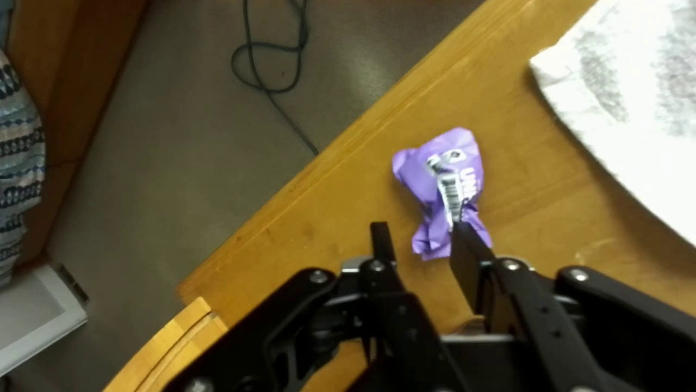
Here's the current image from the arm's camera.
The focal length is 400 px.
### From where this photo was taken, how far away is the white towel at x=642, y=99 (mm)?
168 millimeters from the camera.

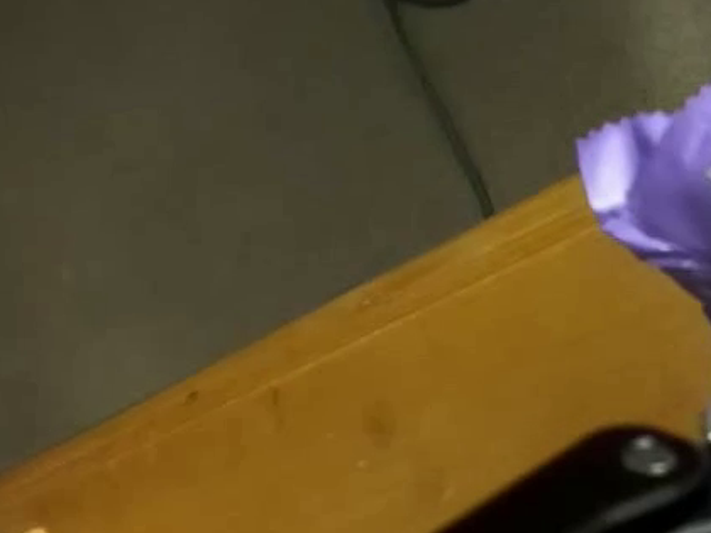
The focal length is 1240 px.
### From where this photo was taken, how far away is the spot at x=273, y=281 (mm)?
1551 millimeters from the camera.

